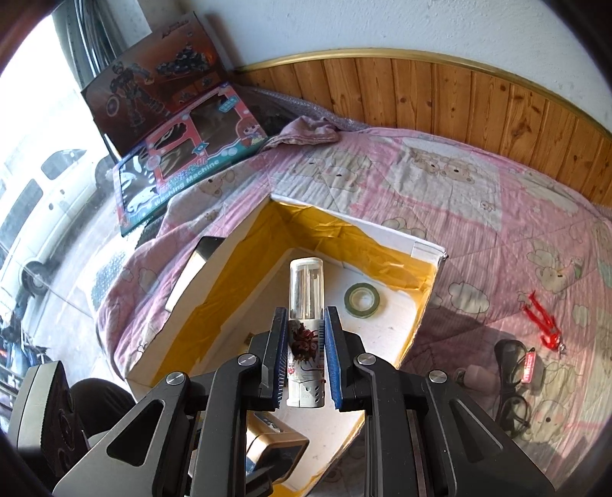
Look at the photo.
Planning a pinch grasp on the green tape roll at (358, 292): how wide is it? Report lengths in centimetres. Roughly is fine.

5 centimetres

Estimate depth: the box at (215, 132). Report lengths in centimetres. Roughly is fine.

55 centimetres

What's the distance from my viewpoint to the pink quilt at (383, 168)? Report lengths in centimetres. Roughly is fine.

46 centimetres

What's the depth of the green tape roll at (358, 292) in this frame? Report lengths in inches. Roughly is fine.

12 inches

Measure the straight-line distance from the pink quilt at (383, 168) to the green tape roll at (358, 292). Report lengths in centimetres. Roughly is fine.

29 centimetres

